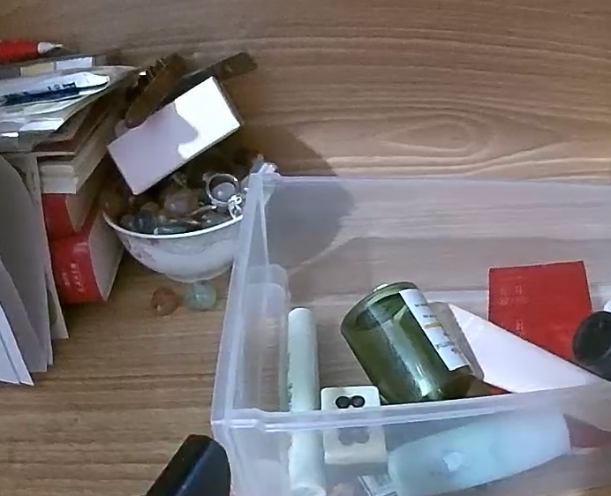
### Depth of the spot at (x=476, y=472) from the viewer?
I'd say 7.1 in.

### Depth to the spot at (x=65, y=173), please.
Maybe 10.5 in.

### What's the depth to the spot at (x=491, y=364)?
Somewhere near 9.1 in.

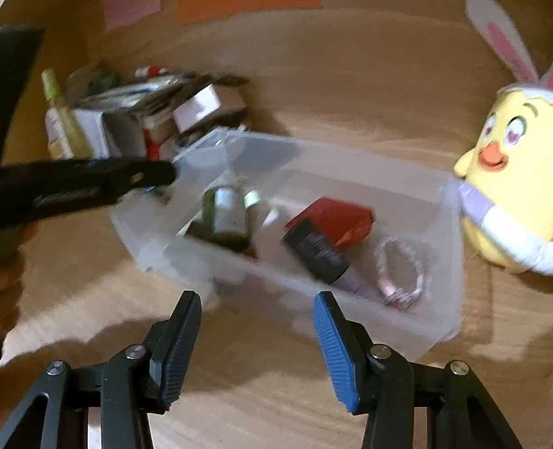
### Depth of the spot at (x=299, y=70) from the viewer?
I'd say 12.4 in.

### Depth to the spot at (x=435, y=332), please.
Maybe 4.5 in.

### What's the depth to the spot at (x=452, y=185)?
Somewhere near 8.2 in.

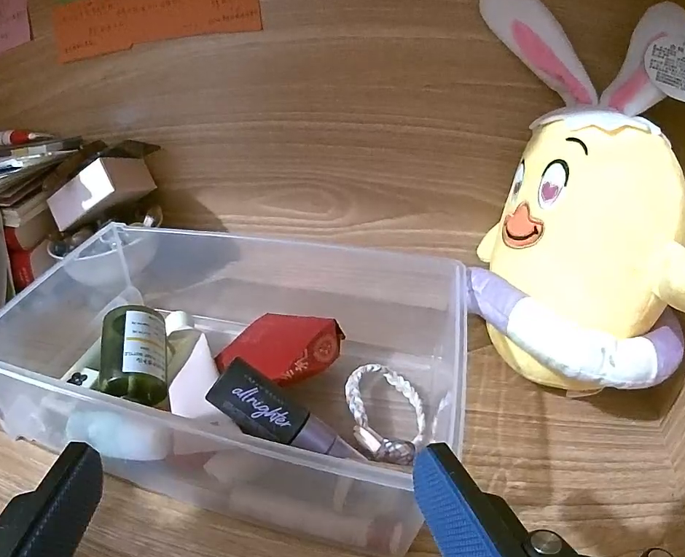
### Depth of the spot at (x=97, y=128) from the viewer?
I'd say 14.8 in.

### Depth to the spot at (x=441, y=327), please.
Maybe 11.7 in.

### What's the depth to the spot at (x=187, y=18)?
Somewhere near 12.5 in.

